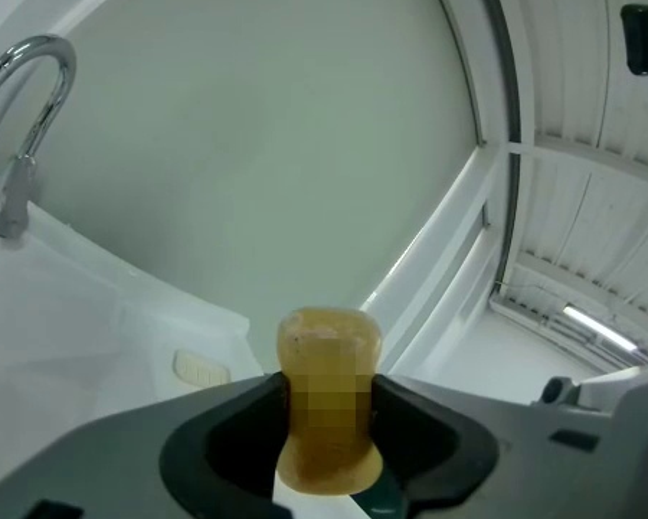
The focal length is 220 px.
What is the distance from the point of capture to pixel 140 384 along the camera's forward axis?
20.9 centimetres

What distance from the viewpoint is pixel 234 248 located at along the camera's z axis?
2.114 ft

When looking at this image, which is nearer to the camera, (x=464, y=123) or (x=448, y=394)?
(x=448, y=394)

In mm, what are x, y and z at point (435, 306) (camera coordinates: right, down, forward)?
(1119, 465, 1999)

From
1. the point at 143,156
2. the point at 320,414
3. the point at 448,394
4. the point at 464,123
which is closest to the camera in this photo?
the point at 448,394

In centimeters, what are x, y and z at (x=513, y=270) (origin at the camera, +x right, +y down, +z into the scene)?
(285.6, 13.7, 265.1)

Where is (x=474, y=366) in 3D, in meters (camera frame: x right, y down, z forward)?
(2.566, 1.814, 3.004)

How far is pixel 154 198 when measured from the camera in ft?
1.486

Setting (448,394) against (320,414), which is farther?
(320,414)

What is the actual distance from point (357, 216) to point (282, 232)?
35.5 cm

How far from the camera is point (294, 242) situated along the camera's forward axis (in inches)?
30.63

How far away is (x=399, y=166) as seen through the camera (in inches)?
37.46

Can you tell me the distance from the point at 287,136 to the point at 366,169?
0.369m

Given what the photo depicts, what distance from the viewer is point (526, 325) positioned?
9.497ft

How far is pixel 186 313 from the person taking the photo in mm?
401

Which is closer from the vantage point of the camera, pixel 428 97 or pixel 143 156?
pixel 143 156

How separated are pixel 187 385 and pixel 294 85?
75.8 cm

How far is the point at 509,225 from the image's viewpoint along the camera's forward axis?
2.143 metres

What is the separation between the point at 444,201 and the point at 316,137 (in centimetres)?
107.1

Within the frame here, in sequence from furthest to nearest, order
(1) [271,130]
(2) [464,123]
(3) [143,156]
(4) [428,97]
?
1. (2) [464,123]
2. (4) [428,97]
3. (1) [271,130]
4. (3) [143,156]

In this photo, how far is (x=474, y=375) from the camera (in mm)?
2919

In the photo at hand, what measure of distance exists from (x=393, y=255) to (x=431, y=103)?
2.806 ft

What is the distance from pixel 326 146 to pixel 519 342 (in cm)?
441.1
